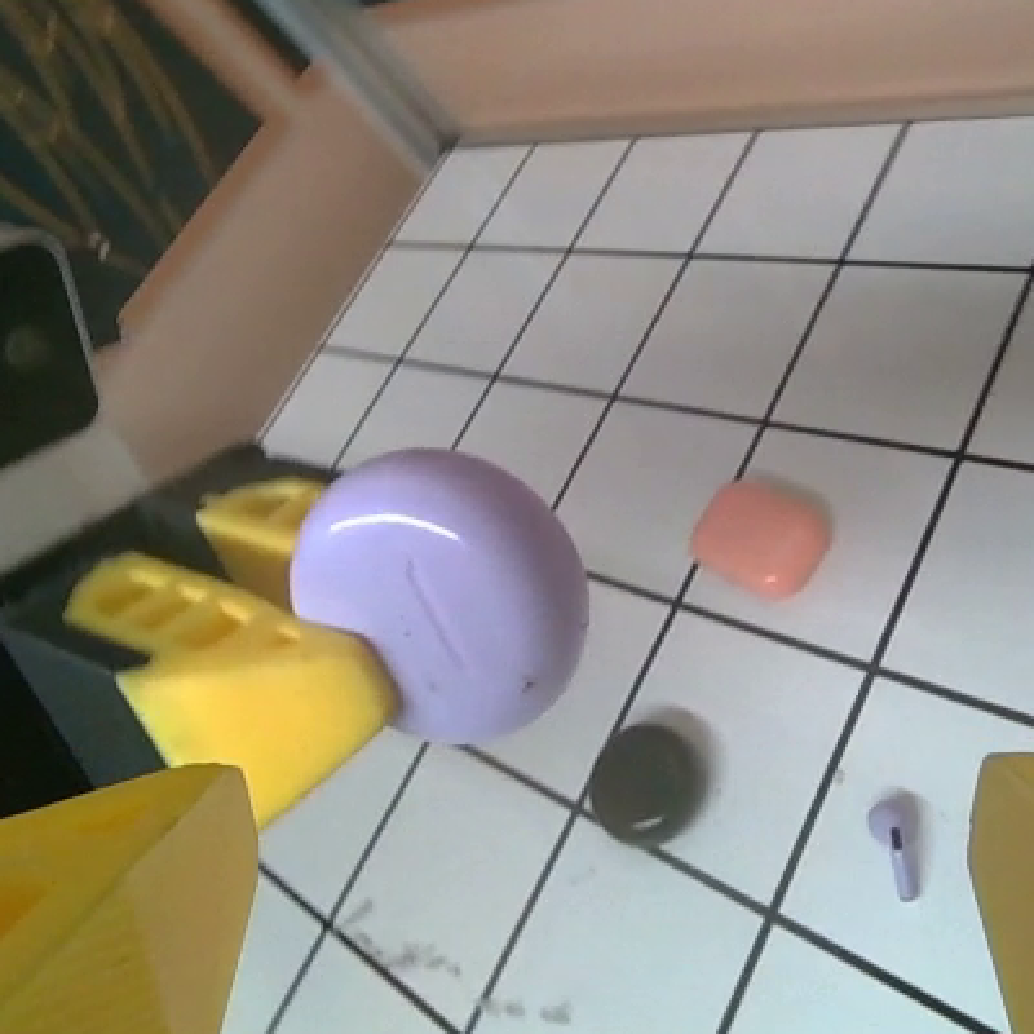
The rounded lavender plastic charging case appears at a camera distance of 0.15 meters.
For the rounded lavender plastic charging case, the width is 0.05 meters.
